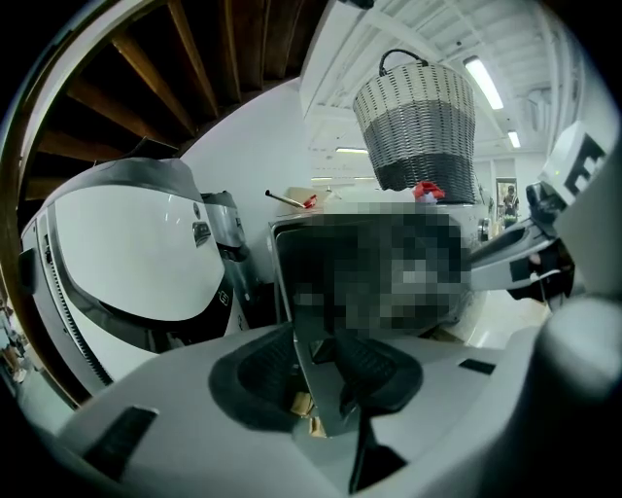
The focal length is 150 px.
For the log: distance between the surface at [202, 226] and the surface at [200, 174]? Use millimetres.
Around 1220 millimetres
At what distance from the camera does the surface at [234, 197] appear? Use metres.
Around 1.307 metres
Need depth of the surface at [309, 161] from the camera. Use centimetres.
Around 148.0 centimetres
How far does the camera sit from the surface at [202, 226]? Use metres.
Around 0.399 metres
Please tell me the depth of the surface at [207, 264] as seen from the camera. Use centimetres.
Around 38.3 centimetres
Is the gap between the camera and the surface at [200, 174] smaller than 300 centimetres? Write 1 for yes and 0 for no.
1
